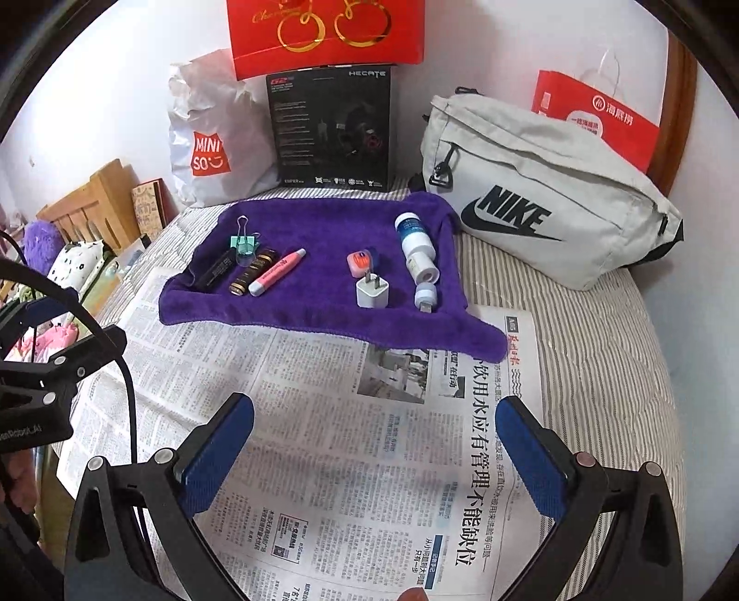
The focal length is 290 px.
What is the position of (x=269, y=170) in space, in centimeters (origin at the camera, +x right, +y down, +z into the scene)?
(-20.4, -27.5, 46.6)

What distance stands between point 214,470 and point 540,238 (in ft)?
1.257

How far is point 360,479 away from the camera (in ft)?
0.631

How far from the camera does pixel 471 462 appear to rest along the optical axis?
0.200m

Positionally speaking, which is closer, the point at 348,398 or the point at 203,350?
the point at 348,398

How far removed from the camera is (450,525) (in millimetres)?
168

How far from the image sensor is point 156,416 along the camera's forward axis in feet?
0.683

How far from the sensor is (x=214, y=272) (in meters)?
0.318

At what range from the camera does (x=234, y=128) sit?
1.139 ft

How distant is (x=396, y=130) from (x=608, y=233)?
390mm

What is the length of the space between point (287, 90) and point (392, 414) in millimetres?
489

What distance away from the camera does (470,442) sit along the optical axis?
8.31 inches

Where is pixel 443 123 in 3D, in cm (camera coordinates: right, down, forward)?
(9.4, -26.4, 32.1)

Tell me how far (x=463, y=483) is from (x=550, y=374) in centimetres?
14.6

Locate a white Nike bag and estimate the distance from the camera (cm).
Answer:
(545, 194), 28.0 cm

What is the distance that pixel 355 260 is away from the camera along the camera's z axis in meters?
0.320

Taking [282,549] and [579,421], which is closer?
[282,549]

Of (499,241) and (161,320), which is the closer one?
(161,320)
